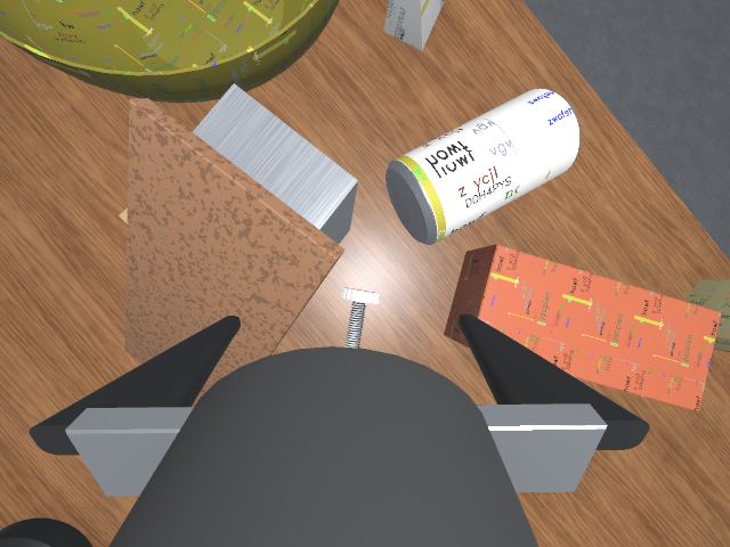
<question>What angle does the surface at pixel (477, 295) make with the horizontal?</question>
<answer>89°.</answer>
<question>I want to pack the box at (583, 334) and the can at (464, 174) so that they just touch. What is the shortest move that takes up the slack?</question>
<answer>20 millimeters.</answer>
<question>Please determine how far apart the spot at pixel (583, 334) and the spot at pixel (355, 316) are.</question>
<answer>159 millimeters.</answer>
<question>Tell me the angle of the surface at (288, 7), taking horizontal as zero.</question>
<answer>32°.</answer>
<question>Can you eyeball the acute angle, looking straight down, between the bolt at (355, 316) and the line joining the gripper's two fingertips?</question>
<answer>80°.</answer>
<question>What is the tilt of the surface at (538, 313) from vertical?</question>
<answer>90°.</answer>
